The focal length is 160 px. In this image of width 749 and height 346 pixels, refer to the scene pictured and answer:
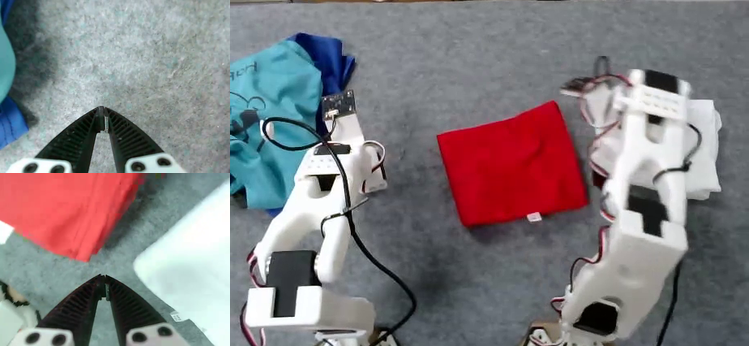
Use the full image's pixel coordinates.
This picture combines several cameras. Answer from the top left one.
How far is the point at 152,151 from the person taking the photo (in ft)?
0.275

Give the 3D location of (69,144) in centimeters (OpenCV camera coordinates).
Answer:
(-2.2, 3.2, 8.8)

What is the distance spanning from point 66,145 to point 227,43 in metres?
0.143

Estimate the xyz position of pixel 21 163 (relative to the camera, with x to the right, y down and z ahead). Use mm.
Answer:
(-40, 35, 73)

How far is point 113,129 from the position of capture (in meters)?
0.103

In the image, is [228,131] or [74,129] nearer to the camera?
[74,129]

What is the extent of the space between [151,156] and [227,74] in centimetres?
10.8

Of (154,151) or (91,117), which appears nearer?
(154,151)

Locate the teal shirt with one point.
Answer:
[5,69]

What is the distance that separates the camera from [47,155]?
81 millimetres

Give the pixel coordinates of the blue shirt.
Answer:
[11,123]

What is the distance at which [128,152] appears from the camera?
0.273ft

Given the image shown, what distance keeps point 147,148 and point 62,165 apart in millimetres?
43

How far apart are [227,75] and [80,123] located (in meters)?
0.127

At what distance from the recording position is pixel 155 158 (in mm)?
77

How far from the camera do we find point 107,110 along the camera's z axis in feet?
0.402

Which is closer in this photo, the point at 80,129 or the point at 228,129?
the point at 80,129

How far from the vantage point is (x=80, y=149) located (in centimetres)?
8.5

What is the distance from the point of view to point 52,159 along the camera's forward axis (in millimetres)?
78
